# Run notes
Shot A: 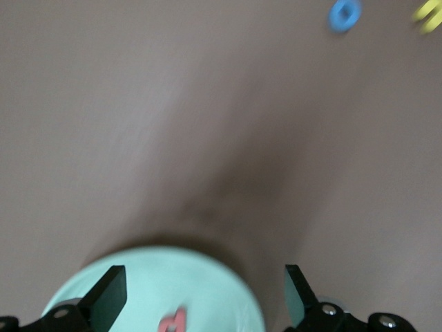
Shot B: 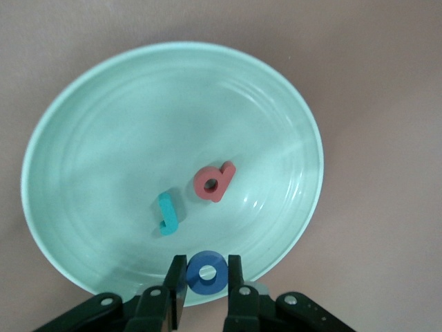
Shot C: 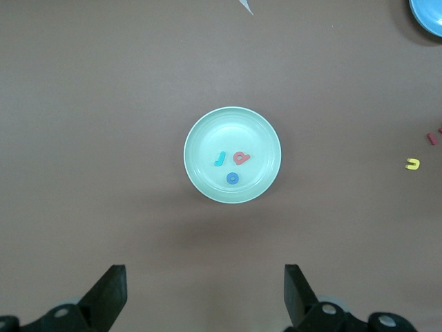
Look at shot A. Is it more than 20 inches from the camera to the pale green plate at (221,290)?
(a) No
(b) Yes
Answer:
a
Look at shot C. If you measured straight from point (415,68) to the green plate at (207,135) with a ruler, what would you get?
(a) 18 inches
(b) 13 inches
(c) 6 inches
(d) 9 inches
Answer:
a
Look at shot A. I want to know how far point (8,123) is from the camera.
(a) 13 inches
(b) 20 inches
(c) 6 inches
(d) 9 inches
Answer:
d
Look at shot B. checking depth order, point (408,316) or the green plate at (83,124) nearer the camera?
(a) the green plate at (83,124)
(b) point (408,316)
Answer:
a
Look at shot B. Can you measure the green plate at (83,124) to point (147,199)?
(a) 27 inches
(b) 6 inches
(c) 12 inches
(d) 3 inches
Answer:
d
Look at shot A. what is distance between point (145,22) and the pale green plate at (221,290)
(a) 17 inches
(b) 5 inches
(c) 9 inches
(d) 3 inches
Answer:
c
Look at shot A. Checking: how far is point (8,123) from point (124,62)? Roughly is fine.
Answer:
4 inches
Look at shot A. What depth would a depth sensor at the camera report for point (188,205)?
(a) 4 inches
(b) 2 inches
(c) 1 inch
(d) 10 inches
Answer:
d
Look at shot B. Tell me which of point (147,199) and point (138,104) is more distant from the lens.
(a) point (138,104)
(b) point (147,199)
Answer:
b
